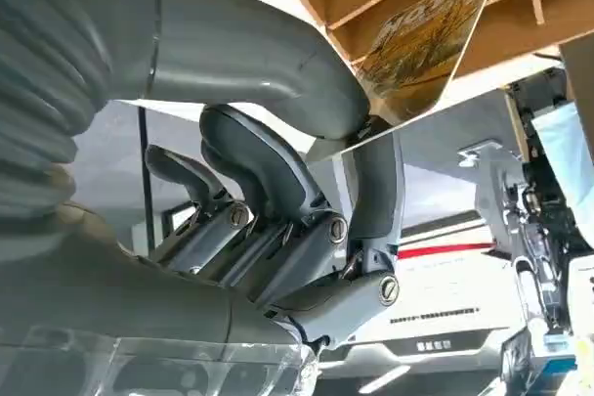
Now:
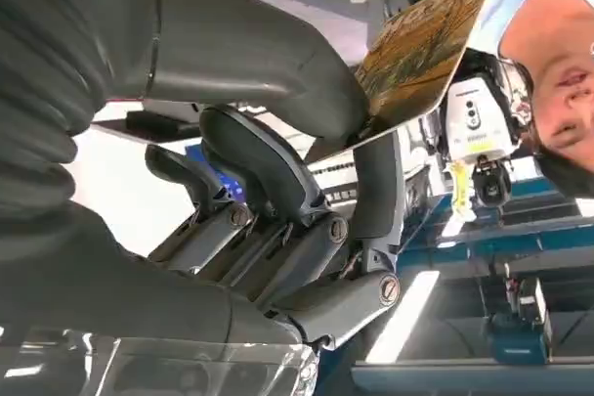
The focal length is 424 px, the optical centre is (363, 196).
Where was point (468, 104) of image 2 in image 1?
[592, 279]
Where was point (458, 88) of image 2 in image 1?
[580, 263]
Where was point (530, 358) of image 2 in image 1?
out of view
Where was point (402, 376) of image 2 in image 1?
out of view
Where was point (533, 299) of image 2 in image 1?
out of view
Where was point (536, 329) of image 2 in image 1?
out of view
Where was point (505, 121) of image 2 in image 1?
out of view
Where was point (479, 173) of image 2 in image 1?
out of view
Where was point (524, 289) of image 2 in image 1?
out of view
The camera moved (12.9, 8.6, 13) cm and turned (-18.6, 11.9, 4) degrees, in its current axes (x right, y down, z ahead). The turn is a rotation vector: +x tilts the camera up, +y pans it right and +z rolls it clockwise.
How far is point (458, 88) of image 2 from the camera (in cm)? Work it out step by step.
Match in image 1: (580, 263)
Lens distortion: small
With the camera's turn undone = (580, 263) rotated by (18.6, -11.9, -4) degrees = (478, 113)
Parallax in y = 113 - 88 = 25 px
Pixels from centre = 113 - 196 = -83 px
Depth = (focal length * move down - pixels from centre * move ahead) / parallax = (424 * 8.6 - (-83) * 13) / 25 = (3646.4 - (-1079)) / 25 = 4725.4 / 25 = 189.0 cm
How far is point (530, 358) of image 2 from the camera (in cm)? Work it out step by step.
Match in image 1: out of view, so can't triangulate
Estimated depth ≈ 205.3 cm
